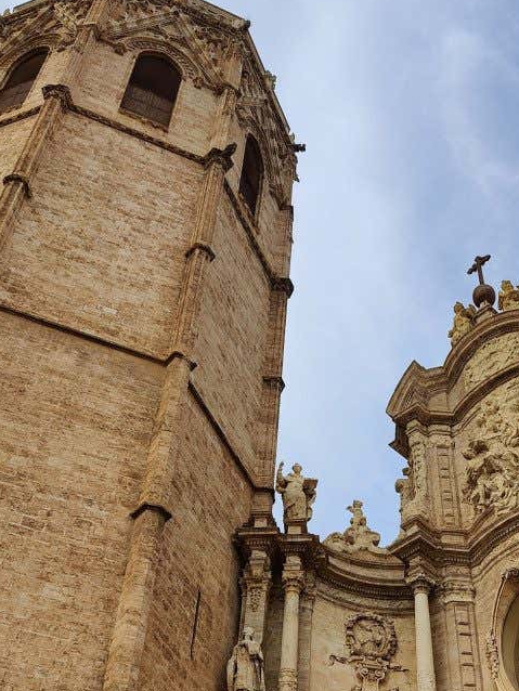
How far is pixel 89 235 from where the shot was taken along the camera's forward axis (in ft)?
56.1

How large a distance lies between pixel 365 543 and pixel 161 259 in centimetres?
589

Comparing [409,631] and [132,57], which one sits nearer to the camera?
[409,631]

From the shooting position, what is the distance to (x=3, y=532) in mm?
12152

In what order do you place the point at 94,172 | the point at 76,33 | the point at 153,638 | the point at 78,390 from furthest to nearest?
the point at 76,33 > the point at 94,172 > the point at 78,390 > the point at 153,638

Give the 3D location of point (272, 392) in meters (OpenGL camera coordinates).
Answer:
(0.25, -0.91, -19.37)

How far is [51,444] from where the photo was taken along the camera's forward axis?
1347cm

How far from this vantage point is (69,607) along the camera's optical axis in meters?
11.8

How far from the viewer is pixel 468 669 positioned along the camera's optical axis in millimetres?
13955

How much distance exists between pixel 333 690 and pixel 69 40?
566 inches

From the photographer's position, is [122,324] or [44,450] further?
[122,324]

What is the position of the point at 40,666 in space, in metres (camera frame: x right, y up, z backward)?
(-2.42, -3.55, -11.07)

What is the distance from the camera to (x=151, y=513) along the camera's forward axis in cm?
1293

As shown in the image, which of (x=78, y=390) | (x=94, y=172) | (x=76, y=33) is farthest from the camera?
(x=76, y=33)

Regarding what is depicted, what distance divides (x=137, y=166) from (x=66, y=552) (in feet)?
29.3

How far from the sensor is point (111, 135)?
1949cm

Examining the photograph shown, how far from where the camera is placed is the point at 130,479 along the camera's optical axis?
44.8ft

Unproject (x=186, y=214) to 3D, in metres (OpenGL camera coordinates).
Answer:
(-1.29, 2.32, -18.73)

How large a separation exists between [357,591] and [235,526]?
2.17 m

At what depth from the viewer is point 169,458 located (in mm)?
13837

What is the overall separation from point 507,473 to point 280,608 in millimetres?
4134

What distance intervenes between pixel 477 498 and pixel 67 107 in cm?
1028
